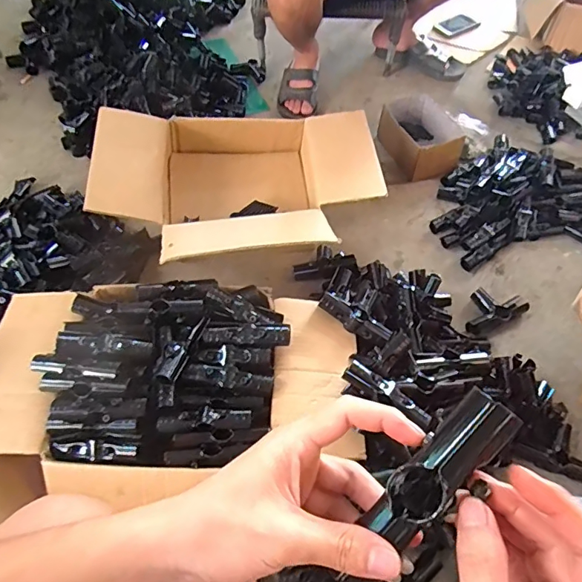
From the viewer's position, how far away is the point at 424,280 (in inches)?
34.94

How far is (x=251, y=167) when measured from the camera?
1093mm

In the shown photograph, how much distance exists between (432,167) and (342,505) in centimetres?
102.4

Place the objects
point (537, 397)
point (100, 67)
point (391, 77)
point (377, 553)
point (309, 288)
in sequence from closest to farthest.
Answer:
1. point (377, 553)
2. point (537, 397)
3. point (309, 288)
4. point (100, 67)
5. point (391, 77)

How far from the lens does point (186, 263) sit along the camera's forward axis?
1.002 meters

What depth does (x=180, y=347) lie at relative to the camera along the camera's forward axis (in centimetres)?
68.8

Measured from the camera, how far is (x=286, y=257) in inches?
39.96

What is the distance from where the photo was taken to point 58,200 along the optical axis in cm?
101.9

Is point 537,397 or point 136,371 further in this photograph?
point 537,397

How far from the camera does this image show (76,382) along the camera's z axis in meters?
0.654

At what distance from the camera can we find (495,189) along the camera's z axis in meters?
1.084

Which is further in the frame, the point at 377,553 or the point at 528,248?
the point at 528,248

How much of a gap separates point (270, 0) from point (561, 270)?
2.852ft

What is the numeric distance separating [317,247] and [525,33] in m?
1.252

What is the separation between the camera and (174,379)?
0.659m

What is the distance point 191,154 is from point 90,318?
18.26 inches

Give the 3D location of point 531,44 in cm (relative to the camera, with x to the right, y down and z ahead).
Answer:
(79.4, -81.6, 155.0)

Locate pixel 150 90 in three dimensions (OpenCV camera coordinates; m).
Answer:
(-0.334, -0.477, 1.115)

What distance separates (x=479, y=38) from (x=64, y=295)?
61.23 inches

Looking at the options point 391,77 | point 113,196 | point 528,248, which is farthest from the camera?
point 391,77

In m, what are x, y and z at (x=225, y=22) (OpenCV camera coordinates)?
(-0.214, -0.874, 1.528)

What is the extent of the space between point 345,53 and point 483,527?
59.25 inches

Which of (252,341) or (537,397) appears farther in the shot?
(537,397)
